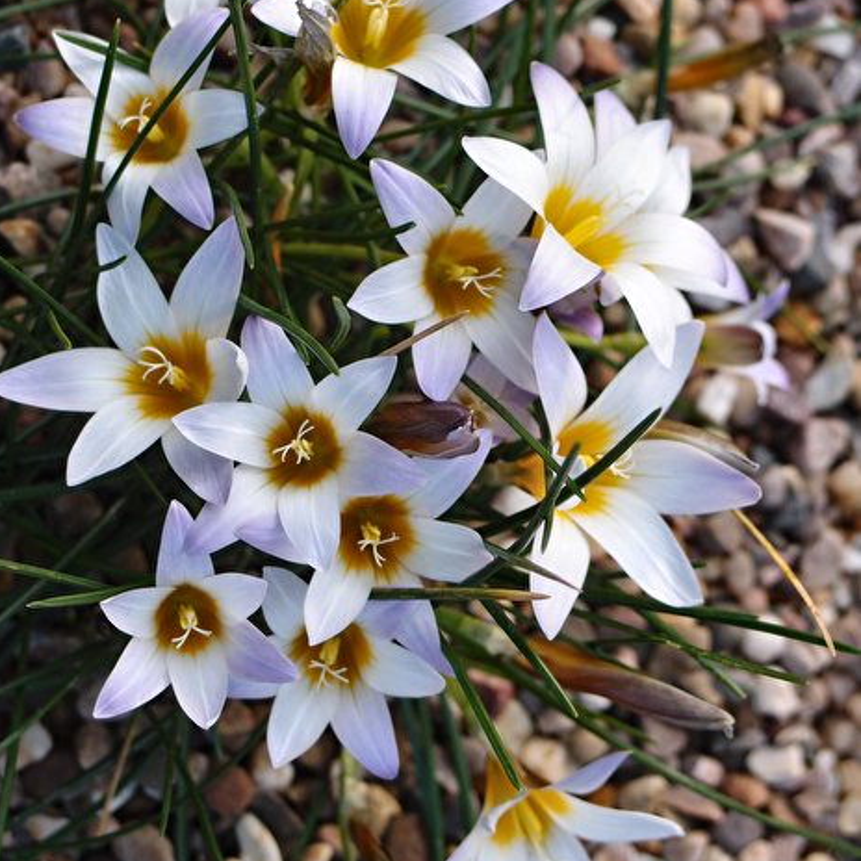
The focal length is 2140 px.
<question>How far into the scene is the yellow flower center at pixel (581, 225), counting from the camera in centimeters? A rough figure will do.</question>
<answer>Its depth is about 29 centimetres.</answer>
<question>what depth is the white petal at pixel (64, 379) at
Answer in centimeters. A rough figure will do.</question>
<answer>Roughly 27 centimetres from the viewpoint.</answer>
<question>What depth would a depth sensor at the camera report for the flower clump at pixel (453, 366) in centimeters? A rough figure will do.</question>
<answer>Roughly 27 centimetres from the viewpoint.</answer>
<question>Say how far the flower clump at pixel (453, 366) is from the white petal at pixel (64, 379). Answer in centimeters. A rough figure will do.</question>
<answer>About 5 centimetres, straight-line.</answer>
